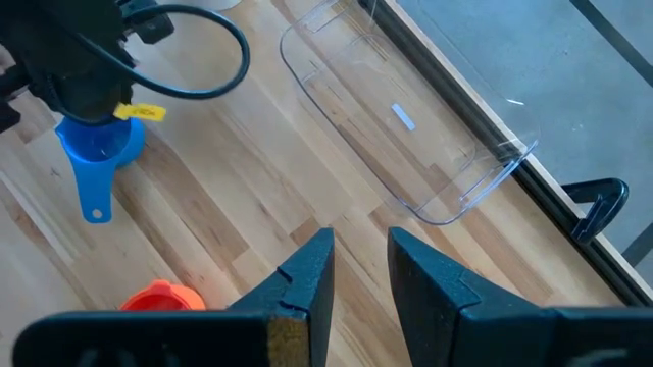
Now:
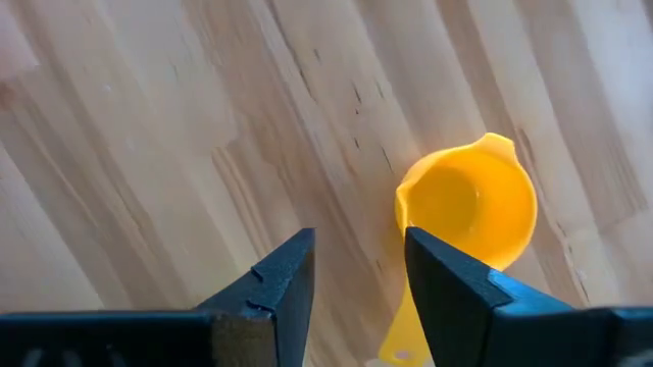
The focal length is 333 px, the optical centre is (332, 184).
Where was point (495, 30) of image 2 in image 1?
[449, 229]
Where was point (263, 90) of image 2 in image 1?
[353, 287]
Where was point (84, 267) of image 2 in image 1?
out of view
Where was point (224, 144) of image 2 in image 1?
[340, 318]
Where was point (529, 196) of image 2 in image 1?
hidden
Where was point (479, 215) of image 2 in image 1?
hidden
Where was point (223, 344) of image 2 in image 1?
on the gripper
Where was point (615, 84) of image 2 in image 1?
[512, 237]
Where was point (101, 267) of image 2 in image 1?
out of view
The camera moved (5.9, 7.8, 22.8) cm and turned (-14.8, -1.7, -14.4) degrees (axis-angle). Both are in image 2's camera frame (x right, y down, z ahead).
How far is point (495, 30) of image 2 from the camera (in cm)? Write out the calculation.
Match in image 1: (449, 229)
Lens distortion: small
Corrected for the turn = (449, 229) rotated by (14.8, 1.7, 14.4) degrees = (454, 172)
Parallax in y = 172 − 30 = 142 px
Pixels from centre = 172 − 184 = -12 px
Depth = (focal length × move down − pixels from centre × move ahead) ÷ parallax = (333 × 7.8 − (-12) × 22.8) ÷ 142 = (2597.4 − (-273.6)) ÷ 142 = 2871 ÷ 142 = 20.2 cm
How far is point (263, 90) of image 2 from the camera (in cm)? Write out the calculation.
Match in image 1: (353, 287)
Lens distortion: small
Corrected for the turn = (353, 287) rotated by (14.8, 1.7, 14.4) degrees = (347, 202)
Parallax in y = 202 − 90 = 112 px
Pixels from centre = 202 − 184 = 18 px
Depth = (focal length × move down − pixels from centre × move ahead) ÷ parallax = (333 × 7.8 − 18 × 22.8) ÷ 112 = (2597.4 − 410.4) ÷ 112 = 2187 ÷ 112 = 19.5 cm
